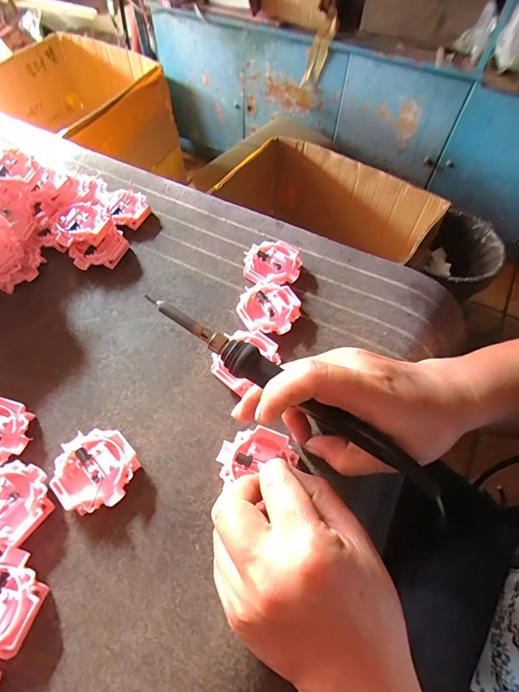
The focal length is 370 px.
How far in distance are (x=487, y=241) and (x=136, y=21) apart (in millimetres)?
1330

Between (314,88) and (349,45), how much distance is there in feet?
0.463

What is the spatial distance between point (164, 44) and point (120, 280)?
1.312m

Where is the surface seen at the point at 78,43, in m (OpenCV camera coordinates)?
(-0.502, -0.839, 1.035)

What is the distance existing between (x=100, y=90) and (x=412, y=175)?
39.78 inches

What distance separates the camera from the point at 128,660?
0.210 meters

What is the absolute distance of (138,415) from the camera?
0.286 m

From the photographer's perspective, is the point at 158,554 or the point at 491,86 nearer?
the point at 158,554

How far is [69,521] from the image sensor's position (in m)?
0.247

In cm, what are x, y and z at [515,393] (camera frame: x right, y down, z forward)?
(18.6, 3.4, 27.1)

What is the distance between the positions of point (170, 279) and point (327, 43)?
3.325 feet

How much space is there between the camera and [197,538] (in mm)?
243

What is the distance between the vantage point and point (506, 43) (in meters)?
0.871

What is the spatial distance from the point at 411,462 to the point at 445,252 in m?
0.973

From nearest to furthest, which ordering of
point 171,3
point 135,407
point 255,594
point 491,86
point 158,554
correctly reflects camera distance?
point 255,594 < point 158,554 < point 135,407 < point 491,86 < point 171,3

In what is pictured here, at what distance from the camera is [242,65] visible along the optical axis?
1.166 meters

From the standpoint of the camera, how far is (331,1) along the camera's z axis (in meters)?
0.957

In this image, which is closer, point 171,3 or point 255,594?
point 255,594

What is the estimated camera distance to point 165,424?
28.3cm

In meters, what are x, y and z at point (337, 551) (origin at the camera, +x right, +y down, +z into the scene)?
(0.037, 0.099, 0.179)

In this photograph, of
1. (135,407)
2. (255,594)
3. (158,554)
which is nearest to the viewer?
(255,594)

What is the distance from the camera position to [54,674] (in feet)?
0.682

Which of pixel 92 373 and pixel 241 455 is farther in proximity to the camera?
pixel 92 373
